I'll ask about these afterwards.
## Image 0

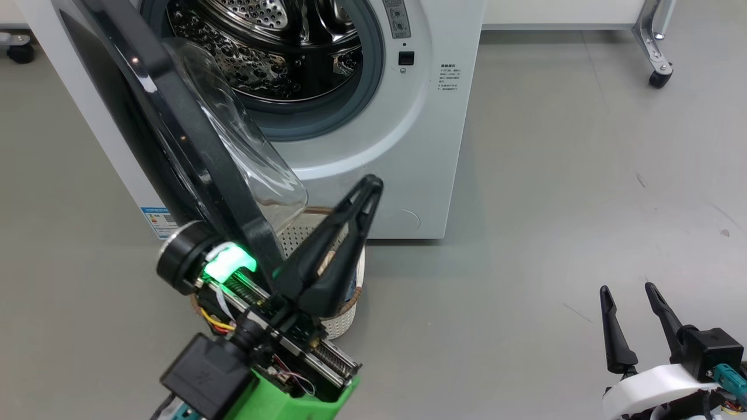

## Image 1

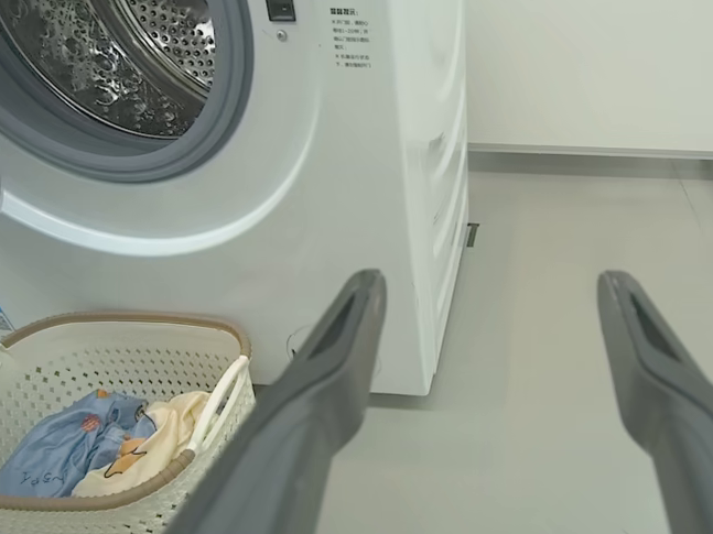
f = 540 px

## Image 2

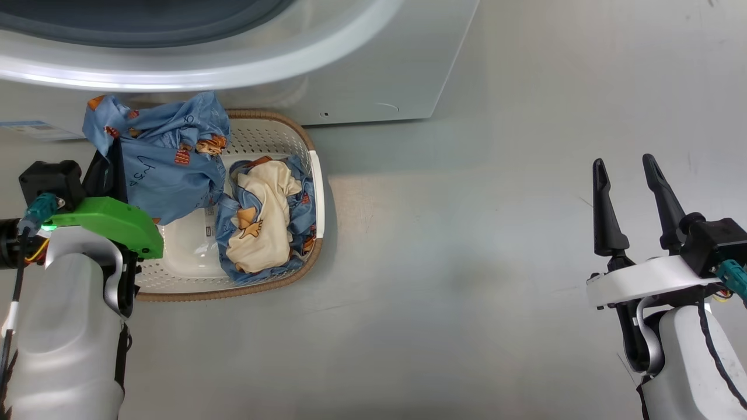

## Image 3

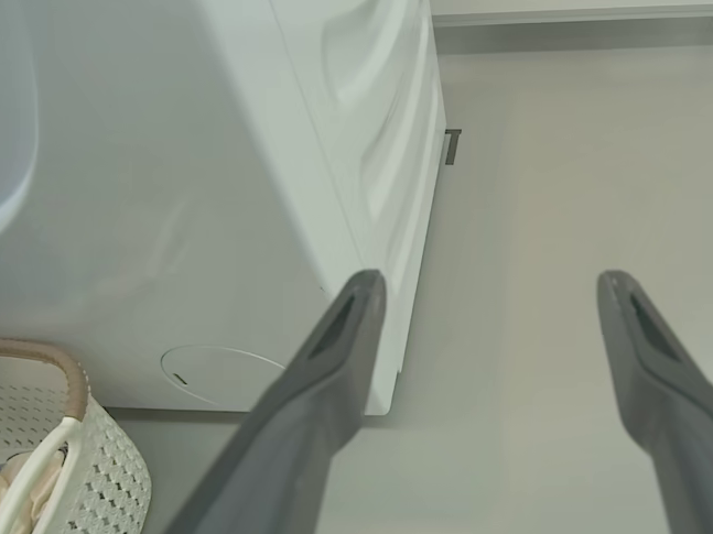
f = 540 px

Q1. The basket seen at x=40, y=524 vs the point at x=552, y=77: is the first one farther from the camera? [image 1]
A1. No.

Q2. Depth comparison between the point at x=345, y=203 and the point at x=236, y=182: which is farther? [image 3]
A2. Checking the point at x=345, y=203 against the point at x=236, y=182, the farther from the camera turns out to be the point at x=345, y=203.

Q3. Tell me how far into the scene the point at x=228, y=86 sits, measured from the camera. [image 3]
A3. Along the camera's viewing axis, the point at x=228, y=86 is 24.3 centimetres out.

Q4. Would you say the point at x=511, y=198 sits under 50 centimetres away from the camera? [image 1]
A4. No.

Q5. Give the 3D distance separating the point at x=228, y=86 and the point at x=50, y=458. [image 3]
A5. The 3D distance between the point at x=228, y=86 and the point at x=50, y=458 comes to 24.9 centimetres.

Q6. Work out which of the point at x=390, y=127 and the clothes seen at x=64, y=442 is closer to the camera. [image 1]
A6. Depth-wise, of the point at x=390, y=127 and the clothes seen at x=64, y=442, the nearer is the point at x=390, y=127.

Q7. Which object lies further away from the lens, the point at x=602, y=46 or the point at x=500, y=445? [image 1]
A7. As for the point at x=602, y=46 and the point at x=500, y=445, the farther away is the point at x=602, y=46.

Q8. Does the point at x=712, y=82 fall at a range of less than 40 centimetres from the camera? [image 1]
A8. No.

